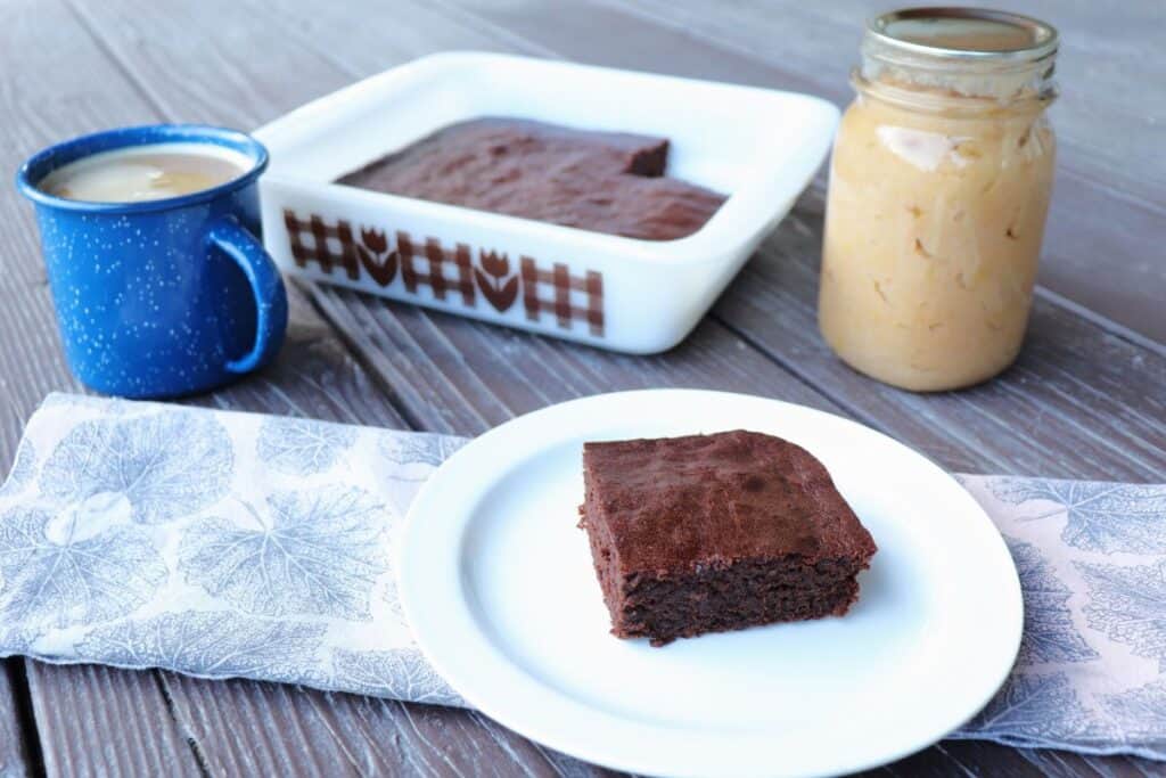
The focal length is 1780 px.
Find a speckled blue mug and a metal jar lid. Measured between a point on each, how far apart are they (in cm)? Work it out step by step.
Speckled blue mug: at (158, 272), depth ≈ 59.7 cm
Metal jar lid: at (965, 35), depth ≈ 58.7 cm
Offset across the image ≈ 28.0 cm
Depth offset = 59.7 − 58.7 = 1.0 cm
Total distance = √(offset across the image² + depth offset²) = √(28.0² + 1.0²) = 28.0 cm
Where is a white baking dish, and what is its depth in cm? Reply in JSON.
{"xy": [526, 248], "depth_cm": 63.8}
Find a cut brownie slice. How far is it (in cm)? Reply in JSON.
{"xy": [717, 533], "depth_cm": 49.7}
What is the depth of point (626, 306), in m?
0.633
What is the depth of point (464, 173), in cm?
70.7
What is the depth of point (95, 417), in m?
0.581
